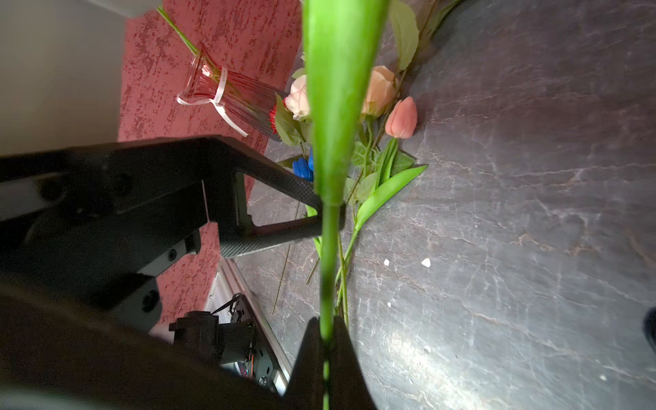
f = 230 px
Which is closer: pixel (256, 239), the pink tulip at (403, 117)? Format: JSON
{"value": "pixel (256, 239)"}

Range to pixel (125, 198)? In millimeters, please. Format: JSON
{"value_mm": 79}

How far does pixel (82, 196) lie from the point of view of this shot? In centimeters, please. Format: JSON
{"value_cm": 7.6}

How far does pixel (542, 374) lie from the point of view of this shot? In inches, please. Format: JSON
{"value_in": 6.5}

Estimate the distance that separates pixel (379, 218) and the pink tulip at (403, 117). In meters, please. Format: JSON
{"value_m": 0.118}

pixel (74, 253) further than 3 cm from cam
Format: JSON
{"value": true}

